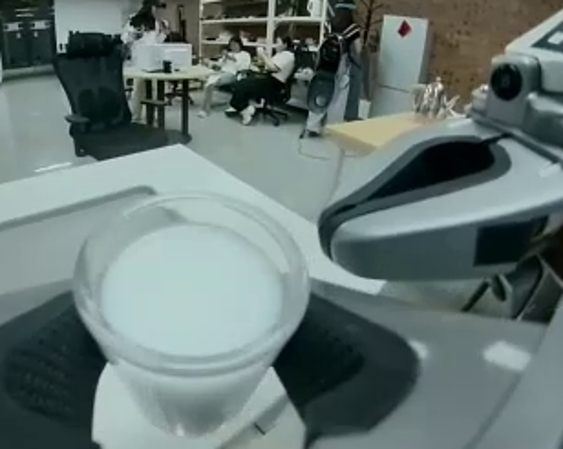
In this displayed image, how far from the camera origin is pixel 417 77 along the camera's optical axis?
83.78 inches

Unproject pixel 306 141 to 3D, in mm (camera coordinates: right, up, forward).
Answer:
(228, 687, 2318)

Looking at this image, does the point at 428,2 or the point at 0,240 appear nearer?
the point at 0,240

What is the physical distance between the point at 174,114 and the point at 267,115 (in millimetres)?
994

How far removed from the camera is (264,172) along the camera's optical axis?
1.781 meters

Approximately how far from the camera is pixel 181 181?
410 millimetres

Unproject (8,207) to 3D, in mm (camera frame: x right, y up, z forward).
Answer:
(-365, -1, 262)

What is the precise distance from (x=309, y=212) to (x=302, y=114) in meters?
1.874

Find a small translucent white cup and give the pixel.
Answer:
[189,311]

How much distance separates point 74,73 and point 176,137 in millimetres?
1053

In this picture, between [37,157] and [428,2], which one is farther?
[428,2]

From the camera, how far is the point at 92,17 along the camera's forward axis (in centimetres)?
292.8

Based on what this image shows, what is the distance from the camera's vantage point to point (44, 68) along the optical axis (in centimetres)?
305.4

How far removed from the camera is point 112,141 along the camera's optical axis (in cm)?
102.9

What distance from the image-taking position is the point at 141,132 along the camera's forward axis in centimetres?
116.3

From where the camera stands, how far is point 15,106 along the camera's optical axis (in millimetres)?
2095

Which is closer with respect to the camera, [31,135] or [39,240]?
[39,240]

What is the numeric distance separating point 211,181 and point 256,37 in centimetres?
360.4
